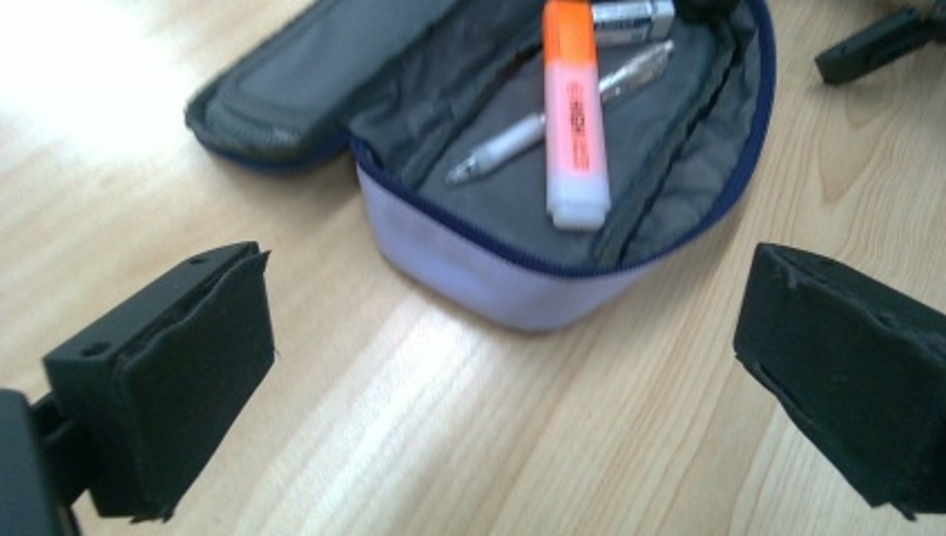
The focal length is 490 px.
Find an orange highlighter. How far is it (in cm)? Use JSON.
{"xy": [578, 193], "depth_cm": 19.6}
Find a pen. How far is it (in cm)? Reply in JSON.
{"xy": [645, 65], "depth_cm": 24.8}
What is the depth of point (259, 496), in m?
0.165
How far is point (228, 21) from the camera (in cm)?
29.3
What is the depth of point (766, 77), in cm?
20.9
